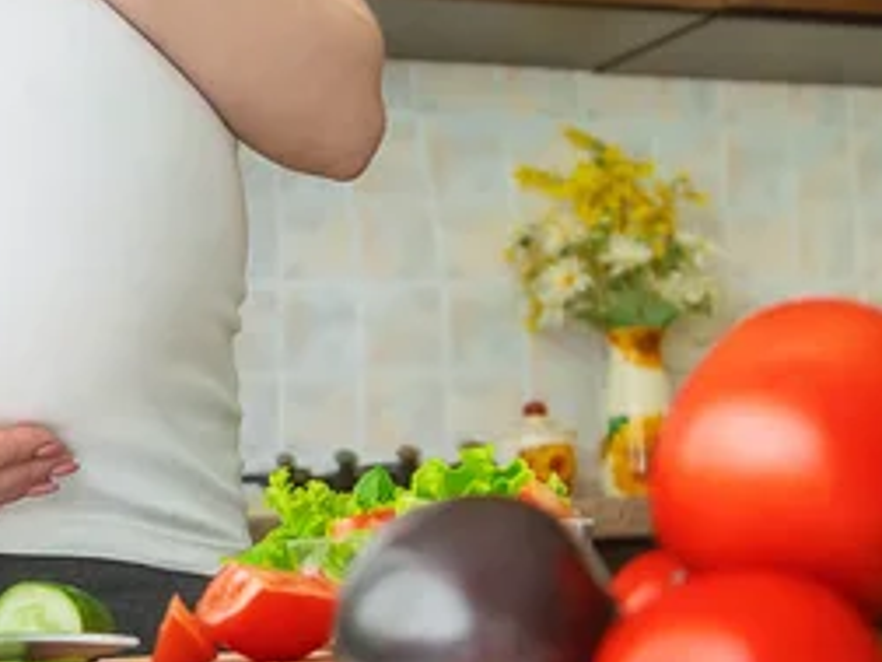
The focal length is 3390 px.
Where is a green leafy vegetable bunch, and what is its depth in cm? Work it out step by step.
Position in the image: (376, 495)
Edge pixels: (239, 558), (561, 481)
Size in pixels = √((561 - 239)² + (558 - 481)²) = 331 px
Actual size ≈ 14.4 cm
Distance = focal length · actual size / size in pixels = 3390 · 14.4 / 331 = 147.5 cm
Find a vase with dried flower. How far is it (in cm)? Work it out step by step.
Position in the image: (617, 285)
Edge pixels: (593, 138), (645, 495)
Size in pixels = √((645 - 593)² + (495 - 138)²) = 361 px
Actual size ≈ 37.8 cm
Distance = focal length · actual size / size in pixels = 3390 · 37.8 / 361 = 355.0 cm
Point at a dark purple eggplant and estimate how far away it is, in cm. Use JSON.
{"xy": [474, 642], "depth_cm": 87.9}
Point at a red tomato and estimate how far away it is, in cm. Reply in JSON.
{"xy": [824, 453], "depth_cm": 86.3}
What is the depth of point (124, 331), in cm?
160.0
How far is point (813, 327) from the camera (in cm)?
89.6
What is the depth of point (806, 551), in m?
0.87
